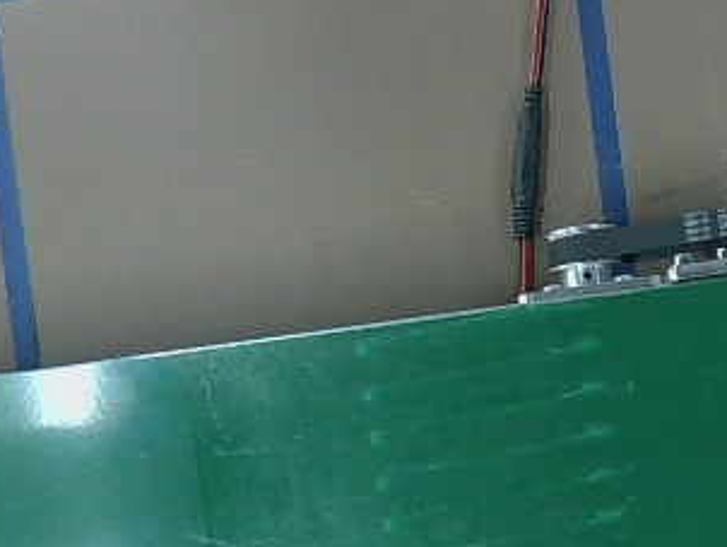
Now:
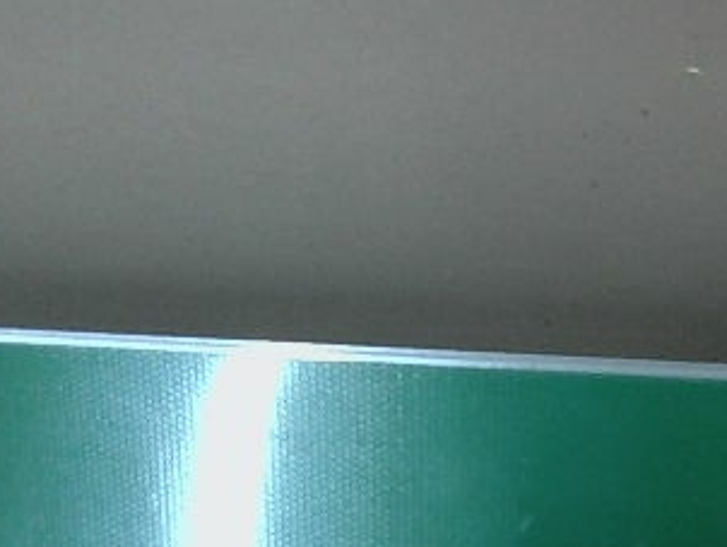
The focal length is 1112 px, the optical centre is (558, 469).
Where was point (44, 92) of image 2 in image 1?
[102, 263]
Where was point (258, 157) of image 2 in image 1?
[221, 276]
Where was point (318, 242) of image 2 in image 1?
[259, 313]
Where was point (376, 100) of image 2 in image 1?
[277, 239]
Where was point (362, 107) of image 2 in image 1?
[270, 244]
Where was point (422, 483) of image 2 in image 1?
[337, 384]
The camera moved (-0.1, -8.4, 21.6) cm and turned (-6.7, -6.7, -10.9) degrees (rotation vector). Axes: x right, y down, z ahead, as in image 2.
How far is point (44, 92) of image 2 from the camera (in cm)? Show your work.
In image 1: (102, 263)
Lens distortion: small
With the camera's turn undone = (102, 263) rotated by (6.7, 6.7, 10.9) degrees = (293, 65)
Shift in x = 293 - 44 = 249 px
Pixels from centre = 293 - 558 = -265 px
Depth = (focal length * move right - pixels from centre * move ahead) / shift = (1112 * (-0.1) - (-265) * 21.6) / 249 = (-111.2 - (-5724)) / 249 = 5612.8 / 249 = 22.5 cm
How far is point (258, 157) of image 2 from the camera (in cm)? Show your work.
In image 1: (221, 276)
Lens distortion: small
With the camera's turn undone = (221, 276) rotated by (6.7, 6.7, 10.9) degrees = (405, 97)
Shift in x = 405 - 258 = 147 px
Pixels from centre = 405 - 558 = -153 px
Depth = (focal length * move right - pixels from centre * move ahead) / shift = (1112 * (-0.1) - (-153) * 21.6) / 147 = (-111.2 - (-3304.8)) / 147 = 3193.6 / 147 = 21.7 cm
